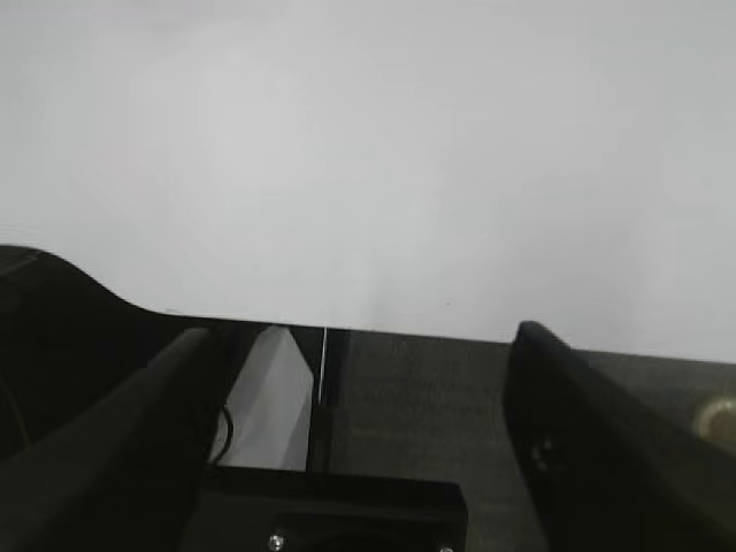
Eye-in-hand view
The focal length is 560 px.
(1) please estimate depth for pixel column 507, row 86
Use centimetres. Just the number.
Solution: 25.1
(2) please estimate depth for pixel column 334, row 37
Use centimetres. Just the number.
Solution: 25.2
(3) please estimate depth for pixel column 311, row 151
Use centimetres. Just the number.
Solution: 26.1
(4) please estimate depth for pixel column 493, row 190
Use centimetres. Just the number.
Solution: 25.8
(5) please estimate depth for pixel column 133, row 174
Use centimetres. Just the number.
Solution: 26.8
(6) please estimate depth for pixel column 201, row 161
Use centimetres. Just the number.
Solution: 26.5
